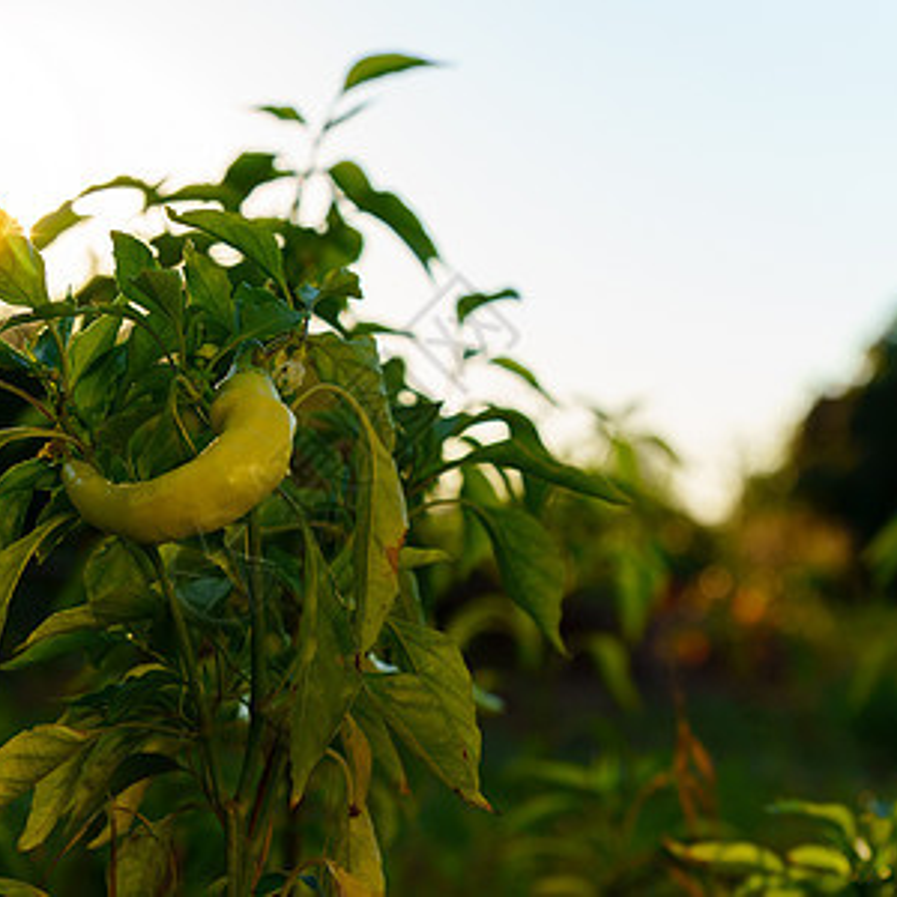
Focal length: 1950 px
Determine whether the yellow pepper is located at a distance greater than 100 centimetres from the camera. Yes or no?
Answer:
No
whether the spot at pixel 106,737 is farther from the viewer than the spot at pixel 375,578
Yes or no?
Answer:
Yes
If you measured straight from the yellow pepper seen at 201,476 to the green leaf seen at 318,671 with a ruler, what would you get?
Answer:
Around 11.6 centimetres
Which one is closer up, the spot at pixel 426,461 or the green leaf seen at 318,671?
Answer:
The green leaf seen at 318,671
